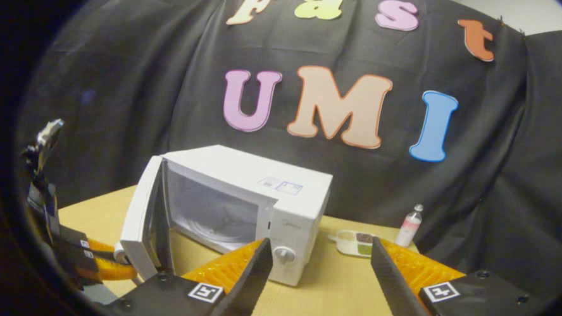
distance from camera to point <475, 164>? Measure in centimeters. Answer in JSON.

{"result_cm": 59.2}

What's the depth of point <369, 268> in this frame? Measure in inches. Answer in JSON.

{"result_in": 19.1}

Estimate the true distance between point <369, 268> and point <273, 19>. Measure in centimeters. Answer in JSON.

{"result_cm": 121.9}

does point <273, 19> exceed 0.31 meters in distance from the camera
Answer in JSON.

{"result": true}

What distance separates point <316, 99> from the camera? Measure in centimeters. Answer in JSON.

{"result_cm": 75.6}

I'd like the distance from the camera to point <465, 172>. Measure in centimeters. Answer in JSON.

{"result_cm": 60.3}

